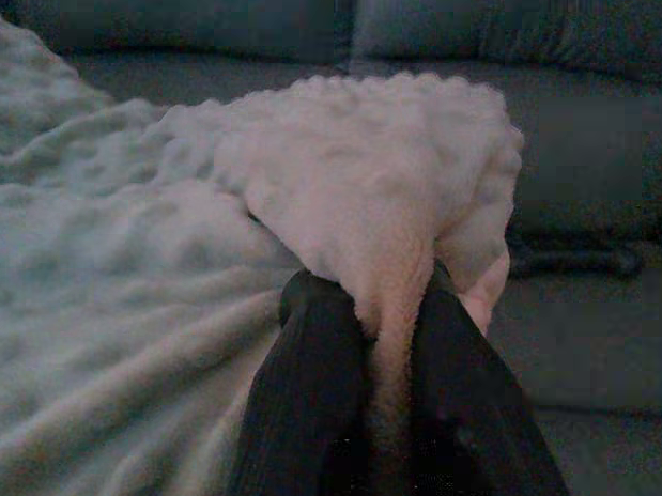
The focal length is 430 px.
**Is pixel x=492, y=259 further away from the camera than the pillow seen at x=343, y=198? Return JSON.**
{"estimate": true}

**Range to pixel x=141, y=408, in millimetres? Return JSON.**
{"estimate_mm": 81}

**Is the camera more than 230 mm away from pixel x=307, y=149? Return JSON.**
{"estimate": false}

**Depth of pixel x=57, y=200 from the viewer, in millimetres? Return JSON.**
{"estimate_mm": 140}

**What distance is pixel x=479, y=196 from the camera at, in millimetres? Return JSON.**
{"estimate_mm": 118}

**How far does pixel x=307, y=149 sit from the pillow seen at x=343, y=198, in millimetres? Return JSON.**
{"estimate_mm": 36}

